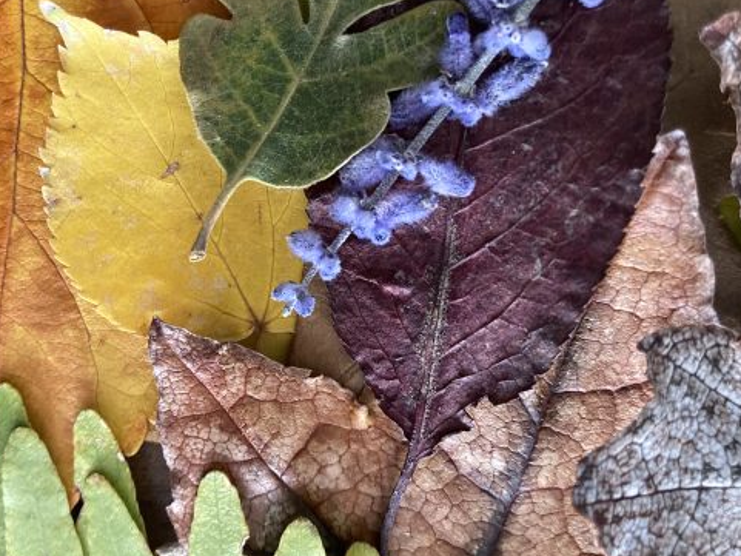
How much distance separates the camera from the dark maroon leaf seen at x=518, y=214?
A) 28 centimetres B) 18 centimetres
=> B)
The lavender sprig seen at x=476, y=54 — depth?
A) 18 centimetres B) 11 centimetres
=> A)
Where along the depth axis is the surface at x=50, y=432, counting from the camera?
A) 19 centimetres B) 10 centimetres
=> A)
Given 13 centimetres, is the small yellow leaf seen at x=154, y=199 nearer the camera than that?
A) No B) Yes
=> A)
Give me the depth of the surface at x=409, y=282.
A) 10 centimetres B) 5 centimetres C) 19 centimetres
=> C)
